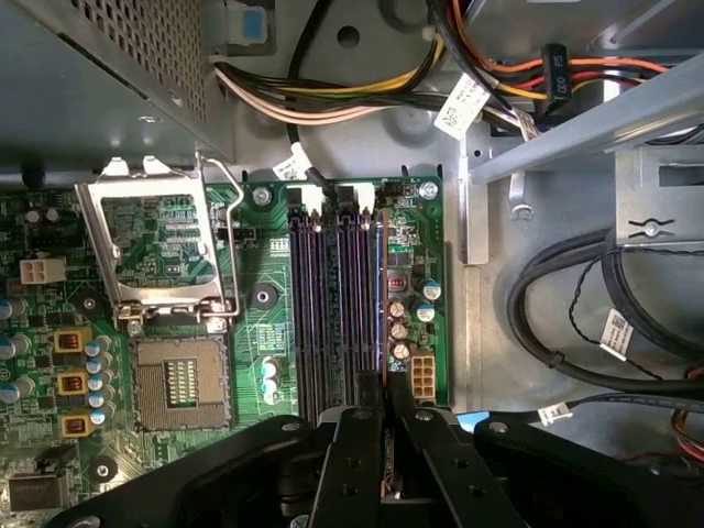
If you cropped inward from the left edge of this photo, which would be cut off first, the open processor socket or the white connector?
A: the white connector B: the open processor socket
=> B
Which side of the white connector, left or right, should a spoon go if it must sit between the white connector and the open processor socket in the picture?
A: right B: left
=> B
